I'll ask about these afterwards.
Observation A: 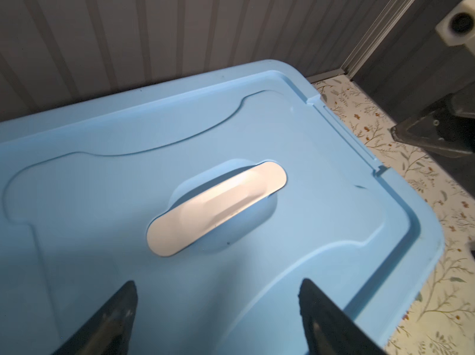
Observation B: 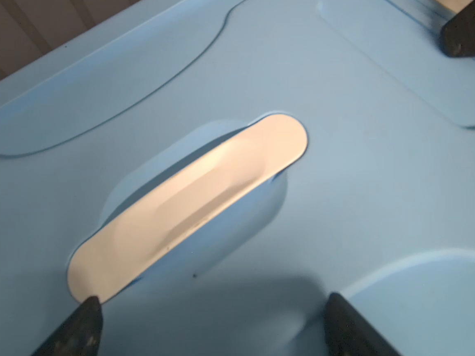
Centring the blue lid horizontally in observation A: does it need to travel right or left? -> Right
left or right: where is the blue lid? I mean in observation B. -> Right
